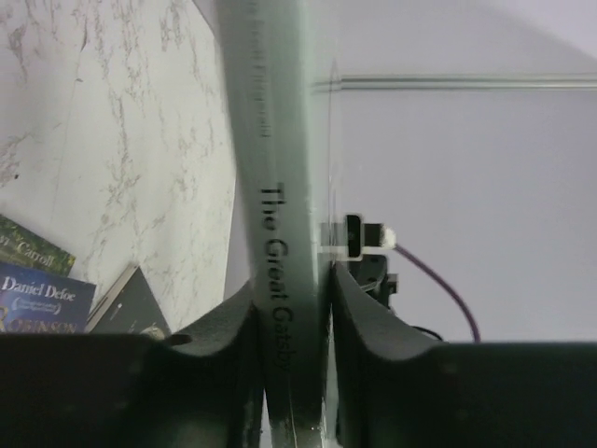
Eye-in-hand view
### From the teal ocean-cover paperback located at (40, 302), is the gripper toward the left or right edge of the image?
right

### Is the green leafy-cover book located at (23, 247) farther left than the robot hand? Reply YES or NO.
YES

